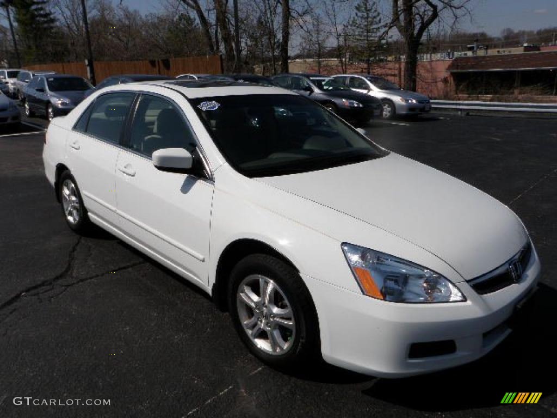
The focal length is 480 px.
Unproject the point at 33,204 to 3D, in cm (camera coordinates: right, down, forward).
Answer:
(-311, -5, 616)

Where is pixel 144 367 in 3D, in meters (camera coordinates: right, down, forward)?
(-0.77, 0.92, 2.79)

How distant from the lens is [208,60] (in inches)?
1080

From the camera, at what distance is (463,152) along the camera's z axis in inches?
386

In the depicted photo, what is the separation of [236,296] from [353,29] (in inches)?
1602

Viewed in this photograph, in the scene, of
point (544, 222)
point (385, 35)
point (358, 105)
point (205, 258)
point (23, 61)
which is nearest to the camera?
point (205, 258)

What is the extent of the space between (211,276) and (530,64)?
39.1m

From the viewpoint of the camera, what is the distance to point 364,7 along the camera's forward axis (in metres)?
42.8

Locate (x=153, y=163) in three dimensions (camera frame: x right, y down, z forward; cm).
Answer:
(-79, -29, 304)

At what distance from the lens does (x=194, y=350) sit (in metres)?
2.96

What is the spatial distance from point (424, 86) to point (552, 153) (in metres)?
23.9

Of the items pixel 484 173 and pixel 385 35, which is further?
pixel 385 35

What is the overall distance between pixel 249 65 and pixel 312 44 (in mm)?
4317

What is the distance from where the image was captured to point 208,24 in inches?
1243

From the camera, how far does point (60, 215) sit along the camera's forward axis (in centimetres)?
569

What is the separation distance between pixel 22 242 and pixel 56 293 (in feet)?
4.47

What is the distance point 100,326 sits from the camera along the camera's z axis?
3.23 m

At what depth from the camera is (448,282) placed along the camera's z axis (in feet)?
7.43

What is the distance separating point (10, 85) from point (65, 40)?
29779mm

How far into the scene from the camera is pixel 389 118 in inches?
642

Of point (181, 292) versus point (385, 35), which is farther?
point (385, 35)

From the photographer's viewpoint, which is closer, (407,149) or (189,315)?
(189,315)

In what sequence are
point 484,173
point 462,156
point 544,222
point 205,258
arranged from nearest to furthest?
1. point 205,258
2. point 544,222
3. point 484,173
4. point 462,156
